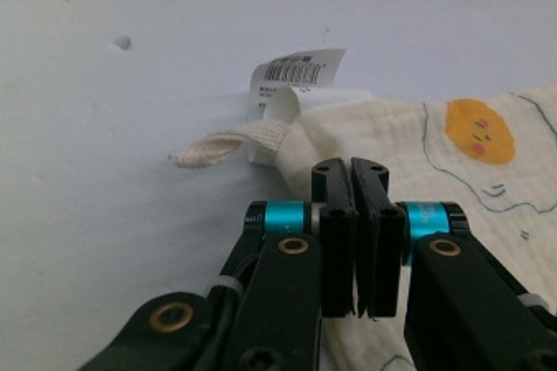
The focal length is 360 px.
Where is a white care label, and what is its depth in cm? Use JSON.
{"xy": [305, 70], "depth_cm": 12.0}
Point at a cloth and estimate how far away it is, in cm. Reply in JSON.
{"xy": [541, 155], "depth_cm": 16.4}
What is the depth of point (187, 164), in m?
0.112
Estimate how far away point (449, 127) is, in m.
0.152
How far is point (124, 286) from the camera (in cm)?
9.1
